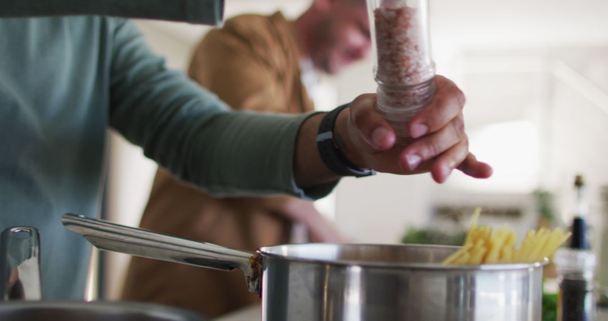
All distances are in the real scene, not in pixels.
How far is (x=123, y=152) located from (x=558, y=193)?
3608 mm

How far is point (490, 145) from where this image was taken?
5434 mm

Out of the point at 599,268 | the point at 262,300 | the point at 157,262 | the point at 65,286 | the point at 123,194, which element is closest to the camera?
the point at 262,300

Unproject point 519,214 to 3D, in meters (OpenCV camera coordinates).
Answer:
(1.92, 0.49, 5.39)

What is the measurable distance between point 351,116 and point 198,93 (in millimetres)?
416

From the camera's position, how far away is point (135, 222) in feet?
15.7

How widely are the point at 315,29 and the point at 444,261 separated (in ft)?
3.37

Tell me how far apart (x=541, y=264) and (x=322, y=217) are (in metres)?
0.91

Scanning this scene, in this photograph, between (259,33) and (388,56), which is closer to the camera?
(388,56)

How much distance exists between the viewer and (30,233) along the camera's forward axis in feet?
1.20

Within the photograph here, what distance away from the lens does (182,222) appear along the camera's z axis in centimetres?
115

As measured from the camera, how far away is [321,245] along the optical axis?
0.44 metres

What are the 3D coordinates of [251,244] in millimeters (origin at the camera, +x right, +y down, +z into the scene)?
(-100, 160, 1155)

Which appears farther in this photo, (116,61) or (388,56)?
(116,61)

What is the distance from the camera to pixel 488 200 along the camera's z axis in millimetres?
5500

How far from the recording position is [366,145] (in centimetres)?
51

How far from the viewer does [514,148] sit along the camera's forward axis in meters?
5.42

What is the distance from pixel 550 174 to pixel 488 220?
71cm

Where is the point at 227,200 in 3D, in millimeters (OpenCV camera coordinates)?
(-145, 77, 1148)

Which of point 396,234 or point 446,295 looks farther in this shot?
point 396,234

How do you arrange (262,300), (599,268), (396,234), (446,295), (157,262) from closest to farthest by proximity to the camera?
(446,295), (262,300), (157,262), (599,268), (396,234)

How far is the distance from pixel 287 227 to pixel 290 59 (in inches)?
14.4

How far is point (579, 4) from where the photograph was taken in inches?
172
